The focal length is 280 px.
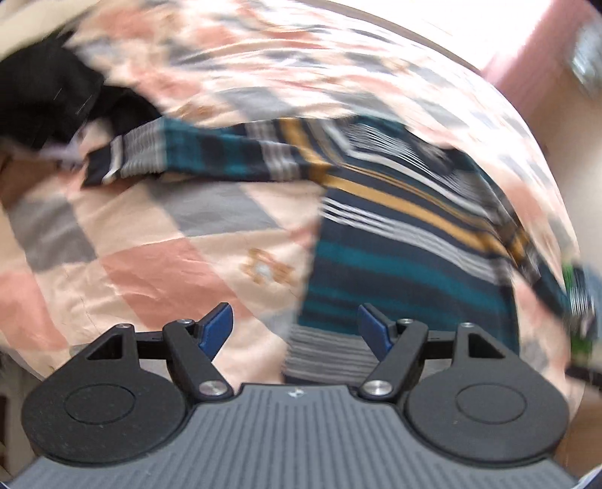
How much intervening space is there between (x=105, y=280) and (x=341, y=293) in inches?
12.88

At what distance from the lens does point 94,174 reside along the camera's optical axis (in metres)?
0.361

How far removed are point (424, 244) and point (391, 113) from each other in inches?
15.53

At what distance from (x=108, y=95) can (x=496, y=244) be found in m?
0.857

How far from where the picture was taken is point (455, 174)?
581 millimetres

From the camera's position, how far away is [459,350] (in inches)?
2.77

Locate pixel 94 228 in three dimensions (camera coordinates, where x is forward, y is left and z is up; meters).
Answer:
(0.335, 0.296, 0.017)

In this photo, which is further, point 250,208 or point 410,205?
point 410,205

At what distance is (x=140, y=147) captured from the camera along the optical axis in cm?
38.1

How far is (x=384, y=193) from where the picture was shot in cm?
48.5

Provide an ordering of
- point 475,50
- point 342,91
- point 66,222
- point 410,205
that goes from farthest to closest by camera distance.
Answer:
point 475,50, point 342,91, point 410,205, point 66,222

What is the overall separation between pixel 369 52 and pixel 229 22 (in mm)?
481

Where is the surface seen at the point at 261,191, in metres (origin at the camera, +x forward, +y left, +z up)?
(0.443, 0.056, 0.078)

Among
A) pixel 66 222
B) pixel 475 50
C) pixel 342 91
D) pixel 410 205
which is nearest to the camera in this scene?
pixel 66 222

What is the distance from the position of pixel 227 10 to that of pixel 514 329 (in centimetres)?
120.5

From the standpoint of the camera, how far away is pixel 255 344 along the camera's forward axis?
0.338 meters

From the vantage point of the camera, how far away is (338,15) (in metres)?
0.926

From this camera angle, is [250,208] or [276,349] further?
[250,208]

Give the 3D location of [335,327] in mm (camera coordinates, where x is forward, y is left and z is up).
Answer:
(356, -51, -115)

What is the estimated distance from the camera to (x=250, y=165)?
1.470 feet

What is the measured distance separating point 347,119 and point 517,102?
6.331 feet

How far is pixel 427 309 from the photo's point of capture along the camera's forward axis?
387 millimetres

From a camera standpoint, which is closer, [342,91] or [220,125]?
[220,125]
